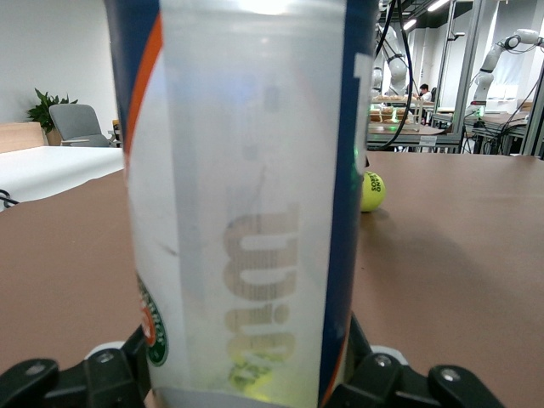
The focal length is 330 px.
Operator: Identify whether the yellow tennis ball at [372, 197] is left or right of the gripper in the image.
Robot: Right.
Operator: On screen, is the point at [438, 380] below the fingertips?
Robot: Yes.
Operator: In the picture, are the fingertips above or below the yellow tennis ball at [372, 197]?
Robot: Below.
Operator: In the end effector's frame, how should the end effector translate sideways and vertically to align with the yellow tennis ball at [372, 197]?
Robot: Right 16.1 centimeters, up 4.7 centimeters.
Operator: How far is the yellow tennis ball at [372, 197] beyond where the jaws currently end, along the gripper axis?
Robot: 34.9 centimeters.
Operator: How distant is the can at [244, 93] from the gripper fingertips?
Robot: 12.8 centimeters.
